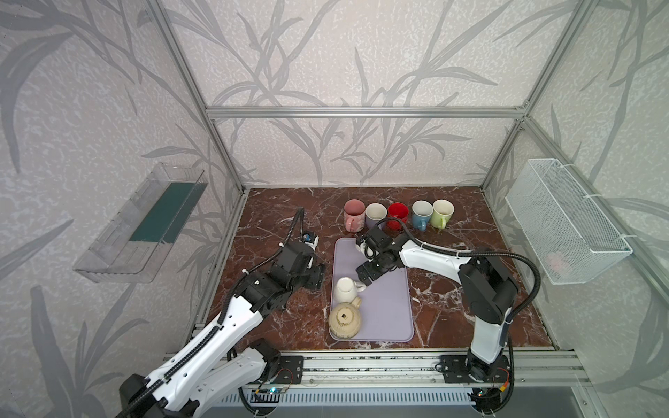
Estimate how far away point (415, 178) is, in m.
1.263
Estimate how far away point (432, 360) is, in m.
0.788
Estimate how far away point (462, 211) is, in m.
1.155
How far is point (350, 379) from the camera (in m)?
0.740
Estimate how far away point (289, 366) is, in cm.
75.1
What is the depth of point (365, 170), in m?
1.222
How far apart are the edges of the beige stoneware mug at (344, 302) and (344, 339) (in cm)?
10.4
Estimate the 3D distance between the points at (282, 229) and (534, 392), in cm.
98.8
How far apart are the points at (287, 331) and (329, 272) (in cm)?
23.6
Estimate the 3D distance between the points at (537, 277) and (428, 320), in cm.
44.8
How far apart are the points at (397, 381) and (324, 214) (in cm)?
67.4
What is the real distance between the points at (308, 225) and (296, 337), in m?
0.444
